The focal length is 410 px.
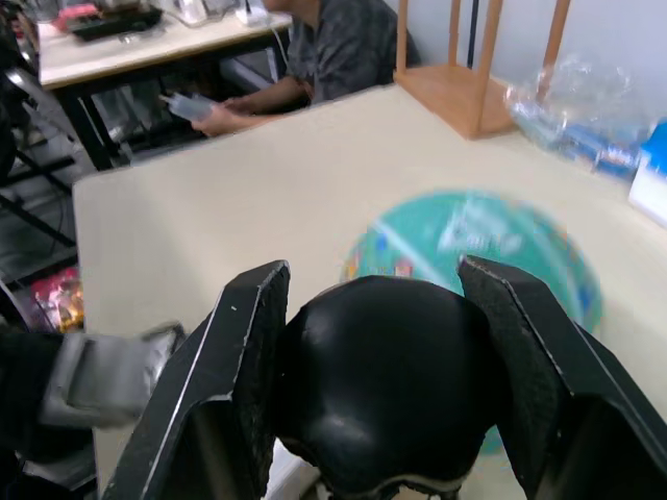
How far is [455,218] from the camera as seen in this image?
24.7cm

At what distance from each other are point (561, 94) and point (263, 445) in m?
0.723

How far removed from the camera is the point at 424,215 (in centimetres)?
26.0

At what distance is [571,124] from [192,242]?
1.873 ft

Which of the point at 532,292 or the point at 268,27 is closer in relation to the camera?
the point at 532,292

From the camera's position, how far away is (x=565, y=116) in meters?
0.608

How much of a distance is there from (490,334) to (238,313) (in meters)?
0.049

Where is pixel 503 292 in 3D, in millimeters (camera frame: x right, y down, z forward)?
(31, 8, 74)

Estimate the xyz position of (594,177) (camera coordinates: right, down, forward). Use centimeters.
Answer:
(35.5, -9.5, 54.7)

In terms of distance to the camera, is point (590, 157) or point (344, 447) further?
point (590, 157)

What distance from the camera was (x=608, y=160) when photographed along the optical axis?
538mm

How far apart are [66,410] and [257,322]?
0.264 meters

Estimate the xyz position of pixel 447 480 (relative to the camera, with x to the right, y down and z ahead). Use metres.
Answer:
(0.019, 0.040, 0.068)

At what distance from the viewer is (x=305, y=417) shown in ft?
0.227

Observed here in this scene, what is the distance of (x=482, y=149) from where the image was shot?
635 millimetres

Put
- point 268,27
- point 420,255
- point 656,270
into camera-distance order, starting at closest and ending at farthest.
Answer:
point 420,255 → point 656,270 → point 268,27

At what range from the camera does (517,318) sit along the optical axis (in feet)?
0.225

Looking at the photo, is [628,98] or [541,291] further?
[628,98]

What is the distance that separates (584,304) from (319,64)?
1062 millimetres

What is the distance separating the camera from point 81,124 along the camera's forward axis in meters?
1.283

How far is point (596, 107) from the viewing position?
0.590 m

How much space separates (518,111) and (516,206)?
0.482 m

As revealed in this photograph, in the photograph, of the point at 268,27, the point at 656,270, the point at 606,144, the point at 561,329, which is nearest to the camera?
the point at 561,329
